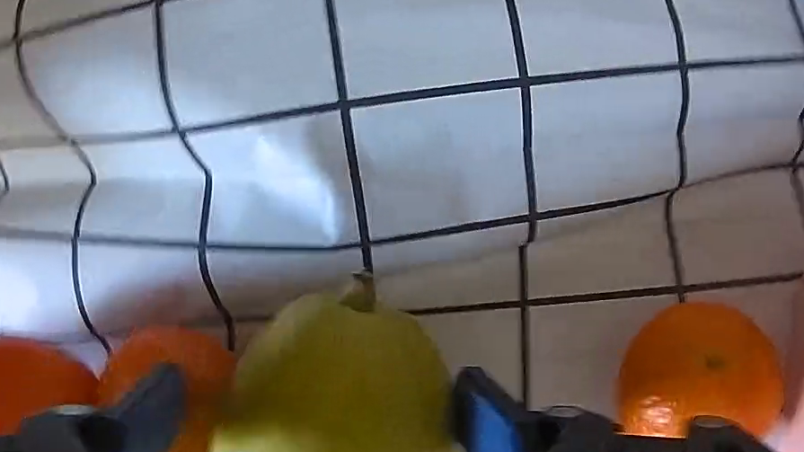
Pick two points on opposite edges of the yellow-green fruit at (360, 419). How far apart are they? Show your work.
Real span ≈ 4.5 cm
Edge pixels: (221, 419), (449, 419)
Span in pixels = 449 - 221 = 228 px
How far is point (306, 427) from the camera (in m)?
0.120
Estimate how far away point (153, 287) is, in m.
0.200
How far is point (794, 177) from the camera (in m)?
0.165
